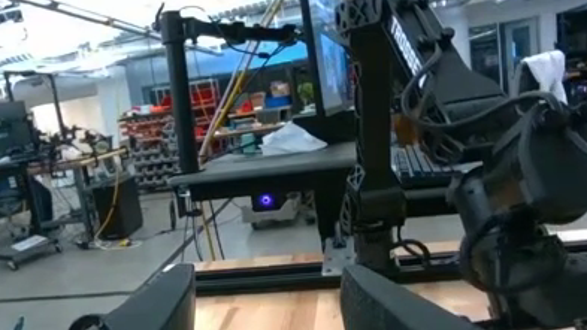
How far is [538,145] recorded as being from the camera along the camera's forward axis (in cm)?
33.3

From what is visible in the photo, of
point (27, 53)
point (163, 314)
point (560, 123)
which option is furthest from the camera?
point (27, 53)

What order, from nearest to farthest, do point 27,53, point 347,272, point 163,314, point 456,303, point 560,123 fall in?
point 163,314 → point 347,272 → point 560,123 → point 456,303 → point 27,53

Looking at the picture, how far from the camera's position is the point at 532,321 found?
0.365 metres

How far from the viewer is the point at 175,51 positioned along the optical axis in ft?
3.287

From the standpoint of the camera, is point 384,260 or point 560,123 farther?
point 384,260

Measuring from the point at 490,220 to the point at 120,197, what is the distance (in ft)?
13.529

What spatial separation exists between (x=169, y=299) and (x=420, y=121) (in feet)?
1.157

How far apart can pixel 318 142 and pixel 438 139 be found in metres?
1.031

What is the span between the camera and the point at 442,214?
1.283 m

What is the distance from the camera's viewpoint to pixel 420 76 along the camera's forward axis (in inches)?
16.70

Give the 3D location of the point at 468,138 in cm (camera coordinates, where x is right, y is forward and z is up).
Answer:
(12.8, 38.5, 1.9)

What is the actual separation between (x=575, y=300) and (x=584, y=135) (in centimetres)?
11.3

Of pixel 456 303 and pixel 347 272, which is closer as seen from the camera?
pixel 347 272

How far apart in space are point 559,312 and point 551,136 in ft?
0.401

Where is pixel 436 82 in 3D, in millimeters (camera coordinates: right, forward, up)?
(113, 414, 65)

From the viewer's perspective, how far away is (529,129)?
13.28 inches

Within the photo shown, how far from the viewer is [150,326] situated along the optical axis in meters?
0.070

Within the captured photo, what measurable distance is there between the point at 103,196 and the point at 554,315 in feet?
13.829

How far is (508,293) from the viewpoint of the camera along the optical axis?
1.176 feet

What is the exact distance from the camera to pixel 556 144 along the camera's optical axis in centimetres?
33.4

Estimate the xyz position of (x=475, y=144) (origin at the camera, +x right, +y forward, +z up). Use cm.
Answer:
(13.2, 38.0, 1.5)
